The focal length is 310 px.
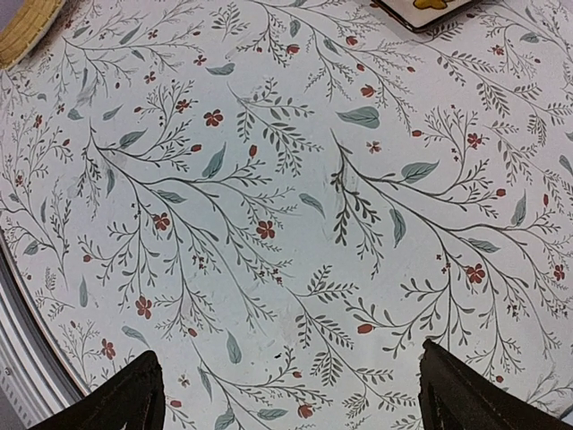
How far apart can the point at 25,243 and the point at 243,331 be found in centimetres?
27.4

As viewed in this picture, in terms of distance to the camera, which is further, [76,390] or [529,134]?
[76,390]

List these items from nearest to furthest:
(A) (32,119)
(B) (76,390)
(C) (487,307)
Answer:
(C) (487,307) → (B) (76,390) → (A) (32,119)

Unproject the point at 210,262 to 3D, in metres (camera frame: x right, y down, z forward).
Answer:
(-0.058, 0.038, 0.225)

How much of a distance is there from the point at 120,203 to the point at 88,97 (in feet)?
0.47

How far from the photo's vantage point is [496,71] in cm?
21.7

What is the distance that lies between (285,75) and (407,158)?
122 mm

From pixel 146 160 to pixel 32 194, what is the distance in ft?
0.56

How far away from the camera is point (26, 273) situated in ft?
0.82

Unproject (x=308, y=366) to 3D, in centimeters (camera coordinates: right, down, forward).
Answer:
(1.5, 11.2, 20.4)

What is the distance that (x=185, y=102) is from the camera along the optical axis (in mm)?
250

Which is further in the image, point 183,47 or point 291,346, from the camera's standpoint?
point 183,47

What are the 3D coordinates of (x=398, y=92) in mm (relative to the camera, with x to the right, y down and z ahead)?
(91, -98, 226)

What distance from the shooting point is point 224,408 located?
20.6 cm

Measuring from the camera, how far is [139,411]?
7.6 cm

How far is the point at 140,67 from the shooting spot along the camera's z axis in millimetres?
266

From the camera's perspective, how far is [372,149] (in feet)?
0.73

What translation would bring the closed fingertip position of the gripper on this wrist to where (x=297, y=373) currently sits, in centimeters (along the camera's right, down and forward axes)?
(0.6, 6.6, 11.1)

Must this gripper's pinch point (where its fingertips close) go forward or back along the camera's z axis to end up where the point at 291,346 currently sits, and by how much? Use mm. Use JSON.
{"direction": "forward", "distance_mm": 115}

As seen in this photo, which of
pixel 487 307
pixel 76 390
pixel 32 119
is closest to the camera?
pixel 487 307

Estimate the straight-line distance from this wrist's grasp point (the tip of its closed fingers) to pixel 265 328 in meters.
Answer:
0.12

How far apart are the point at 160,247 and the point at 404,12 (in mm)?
295

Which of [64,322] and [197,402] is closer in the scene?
[197,402]

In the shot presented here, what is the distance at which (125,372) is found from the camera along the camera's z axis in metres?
0.07

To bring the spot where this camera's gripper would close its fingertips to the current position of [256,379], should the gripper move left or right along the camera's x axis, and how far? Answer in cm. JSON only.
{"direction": "left", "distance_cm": 2.5}

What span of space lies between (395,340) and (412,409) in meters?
0.06

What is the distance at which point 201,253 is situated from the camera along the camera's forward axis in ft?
0.74
